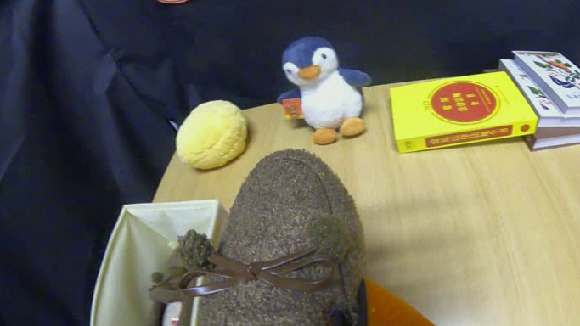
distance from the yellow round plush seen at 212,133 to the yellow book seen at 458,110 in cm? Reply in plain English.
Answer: 47.4 cm
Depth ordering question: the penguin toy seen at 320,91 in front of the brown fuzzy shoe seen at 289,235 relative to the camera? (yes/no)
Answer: no
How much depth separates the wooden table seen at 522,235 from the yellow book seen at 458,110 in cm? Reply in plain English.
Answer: by 14.3 cm
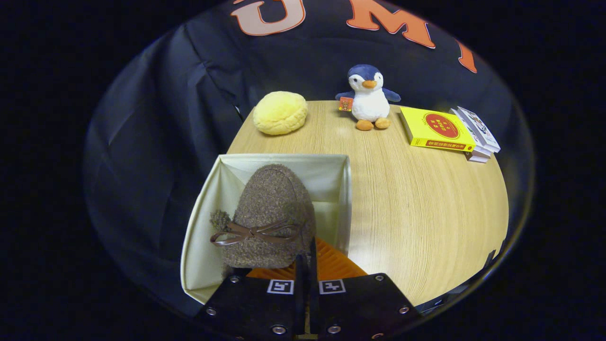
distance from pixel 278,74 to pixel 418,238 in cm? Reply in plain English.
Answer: 82.0 cm
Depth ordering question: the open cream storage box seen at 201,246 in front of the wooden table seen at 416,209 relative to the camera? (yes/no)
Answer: yes
